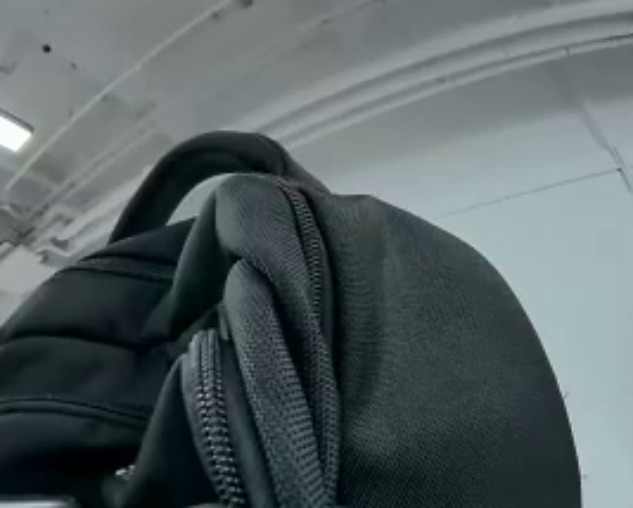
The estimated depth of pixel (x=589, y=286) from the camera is 1.55 metres.
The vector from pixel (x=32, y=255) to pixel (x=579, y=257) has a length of 3.98 metres.
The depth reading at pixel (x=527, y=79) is 2.13 metres.
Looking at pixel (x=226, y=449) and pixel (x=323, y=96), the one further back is pixel (x=323, y=96).
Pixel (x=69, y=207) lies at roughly 2.68 metres from the camera.
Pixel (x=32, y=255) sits 2.66 metres from the camera.
